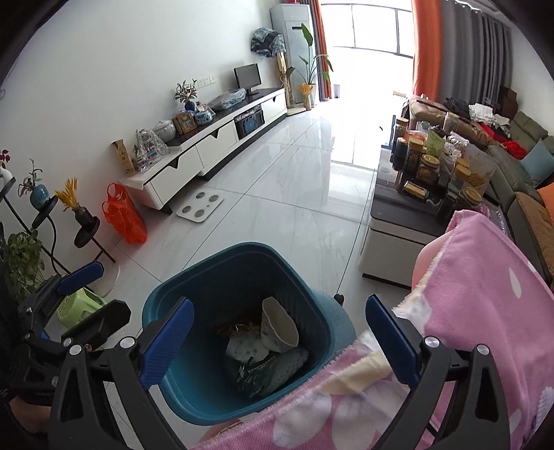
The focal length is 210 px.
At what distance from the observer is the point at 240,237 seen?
1195 mm

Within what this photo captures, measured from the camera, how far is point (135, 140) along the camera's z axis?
1.218 m

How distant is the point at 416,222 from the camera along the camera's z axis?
595mm

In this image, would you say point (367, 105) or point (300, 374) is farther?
point (367, 105)

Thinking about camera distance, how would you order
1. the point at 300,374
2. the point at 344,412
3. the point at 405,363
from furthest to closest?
the point at 300,374, the point at 344,412, the point at 405,363

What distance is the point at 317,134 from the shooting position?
79.93 inches

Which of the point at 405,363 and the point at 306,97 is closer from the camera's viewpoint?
the point at 405,363

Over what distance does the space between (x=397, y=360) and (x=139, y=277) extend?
1366 millimetres

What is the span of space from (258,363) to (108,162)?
1.614 m

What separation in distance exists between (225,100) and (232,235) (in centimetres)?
144.7

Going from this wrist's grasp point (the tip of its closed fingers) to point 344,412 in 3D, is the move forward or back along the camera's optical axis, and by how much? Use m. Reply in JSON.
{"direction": "back", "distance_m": 0.027}

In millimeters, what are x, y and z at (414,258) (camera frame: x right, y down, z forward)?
(493, 66, 659)

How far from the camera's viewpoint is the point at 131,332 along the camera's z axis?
2.809 ft

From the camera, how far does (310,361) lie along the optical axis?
261 mm

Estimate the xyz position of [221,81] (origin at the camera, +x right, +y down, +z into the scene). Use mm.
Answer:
(-614, -1685, 1738)

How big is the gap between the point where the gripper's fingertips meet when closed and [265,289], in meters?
0.198

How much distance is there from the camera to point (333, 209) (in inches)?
49.86

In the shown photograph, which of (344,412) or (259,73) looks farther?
(259,73)

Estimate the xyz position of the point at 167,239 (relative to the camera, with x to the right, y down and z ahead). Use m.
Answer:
(-0.725, -0.008, 1.258)

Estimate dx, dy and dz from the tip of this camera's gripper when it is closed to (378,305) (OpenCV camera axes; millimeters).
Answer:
(48, -5, -37)

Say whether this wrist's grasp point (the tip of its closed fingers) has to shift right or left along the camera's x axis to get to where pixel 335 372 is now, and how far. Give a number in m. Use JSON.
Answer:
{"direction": "right", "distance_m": 0.038}

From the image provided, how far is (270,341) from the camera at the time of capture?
1.053 ft

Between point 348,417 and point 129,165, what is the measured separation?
5.397 feet

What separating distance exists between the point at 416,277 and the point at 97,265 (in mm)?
483

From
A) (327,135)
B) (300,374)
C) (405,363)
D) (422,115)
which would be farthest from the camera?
(327,135)

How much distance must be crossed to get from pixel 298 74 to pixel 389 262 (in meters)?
2.905

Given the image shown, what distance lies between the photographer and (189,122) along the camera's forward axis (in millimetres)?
1421
